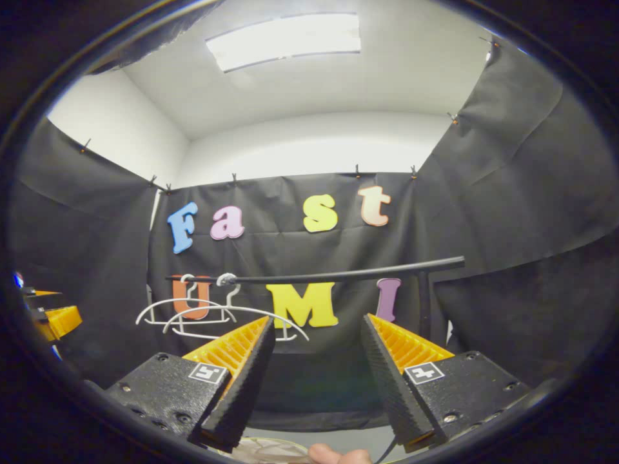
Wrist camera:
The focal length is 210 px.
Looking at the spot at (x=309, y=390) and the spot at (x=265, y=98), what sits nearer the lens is the spot at (x=309, y=390).
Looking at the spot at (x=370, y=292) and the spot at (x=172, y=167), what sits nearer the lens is the spot at (x=370, y=292).
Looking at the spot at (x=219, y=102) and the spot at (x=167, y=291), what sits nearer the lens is the spot at (x=167, y=291).
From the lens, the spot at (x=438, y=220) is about 98.5 cm away.
